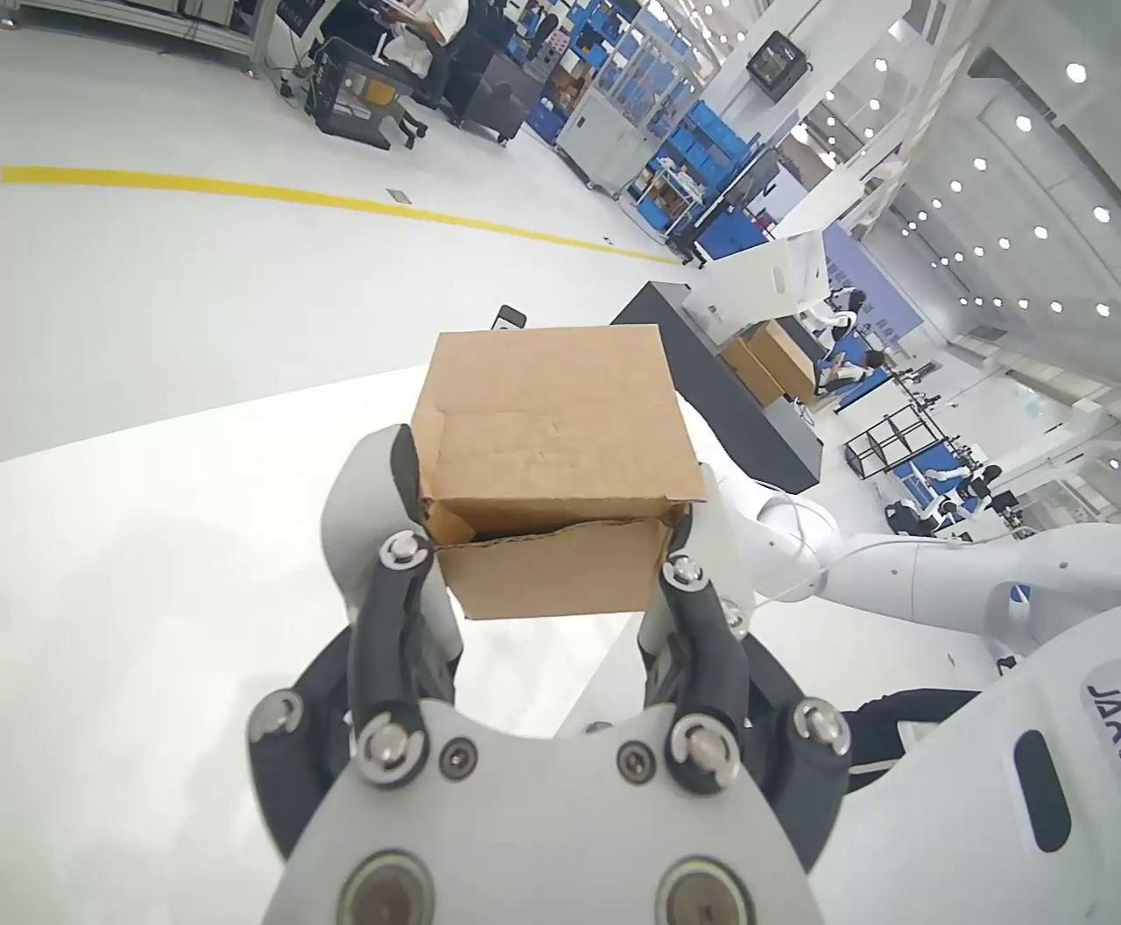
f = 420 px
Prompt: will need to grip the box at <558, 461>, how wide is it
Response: 0.072 m.

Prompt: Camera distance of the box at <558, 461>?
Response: 0.111 m.

